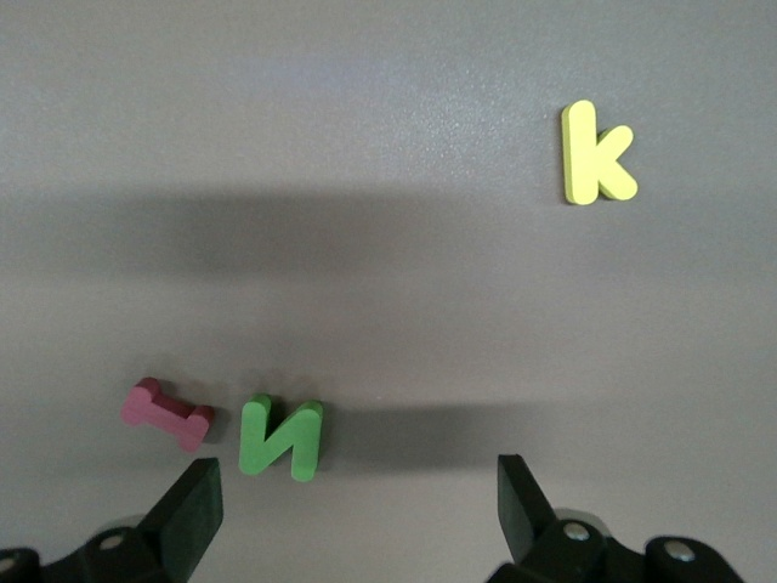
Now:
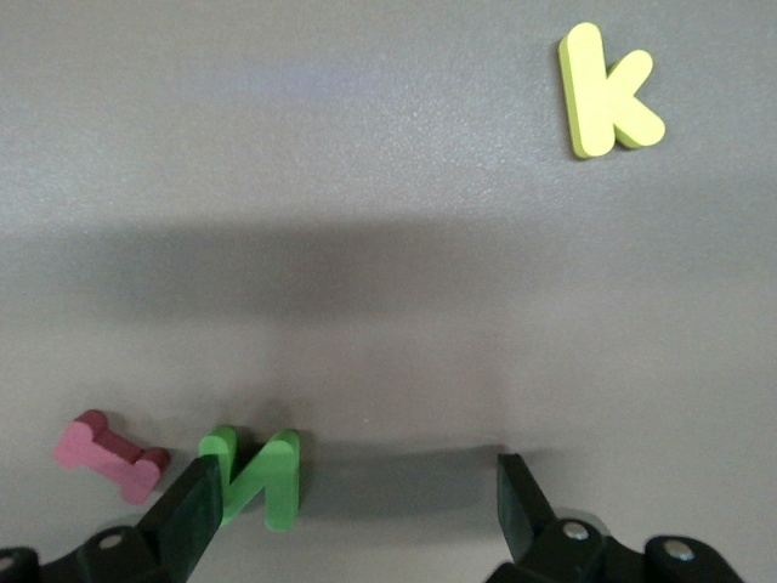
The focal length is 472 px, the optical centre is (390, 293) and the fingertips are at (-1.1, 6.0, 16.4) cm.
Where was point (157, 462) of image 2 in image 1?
[205, 416]
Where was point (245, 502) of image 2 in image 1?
[275, 457]
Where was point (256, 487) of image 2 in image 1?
[285, 446]
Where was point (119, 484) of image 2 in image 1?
[175, 435]
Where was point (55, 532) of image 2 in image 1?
[127, 472]
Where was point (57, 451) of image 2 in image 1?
[122, 411]
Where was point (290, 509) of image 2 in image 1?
[313, 464]
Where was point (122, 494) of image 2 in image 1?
[178, 443]
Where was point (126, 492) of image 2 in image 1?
[182, 441]
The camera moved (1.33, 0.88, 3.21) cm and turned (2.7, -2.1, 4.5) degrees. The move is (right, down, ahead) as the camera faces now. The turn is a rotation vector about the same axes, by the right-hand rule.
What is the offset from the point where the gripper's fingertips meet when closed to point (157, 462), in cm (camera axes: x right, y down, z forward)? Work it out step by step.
In image 1: (205, 416)
Lens distortion: small
Without the rotation = (205, 416) rotated by (-2.7, 2.1, -4.5) degrees = (233, 452)
Parallax in x = 233 - 157 = 76 px
Pixels from centre = 233 - 390 = -157 px
Depth = (focal length · move right - pixels from centre · move ahead) / parallax = (472 · 1.33 - (-157) · 3.21) / 76 = (627.76 - (-503.97)) / 76 = 1131.73 / 76 = 14.9 cm
Right of the camera ≈ -7.5 cm
Down from the camera ≈ 5.4 cm
Offset = (right, down, depth) - fingertips = (-7.5, 5.4, 14.9) - (-1.1, 6.0, 16.4) = (-6.4, -0.6, -1.5) cm
Between the fingers? no
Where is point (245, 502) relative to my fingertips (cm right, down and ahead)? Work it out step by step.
In image 1: (275, 457)
Lens distortion: small
Without the rotation = (275, 457) rotated by (-2.7, 2.1, -4.5) degrees = (305, 489)
Parallax in x = 305 - 245 = 60 px
Pixels from centre = 305 - 390 = -85 px
Depth = (focal length · move right - pixels from centre · move ahead) / parallax = (472 · 1.33 - (-85) · 3.21) / 60 = (627.76 - (-272.85)) / 60 = 900.61 / 60 = 15.0 cm
Right of the camera = (x - centre x) · depth / focal length = (245 - 390) · 15.0 / 472 = -4.6 cm
Down from the camera = (y - centre y) · depth / focal length = (502 - 293) · 15.0 / 472 = 6.6 cm
Offset = (right, down, depth) - fingertips = (-4.6, 6.6, 15.0) - (-1.1, 6.0, 16.4) = (-3.5, 0.6, -1.4) cm
Between the fingers? maybe
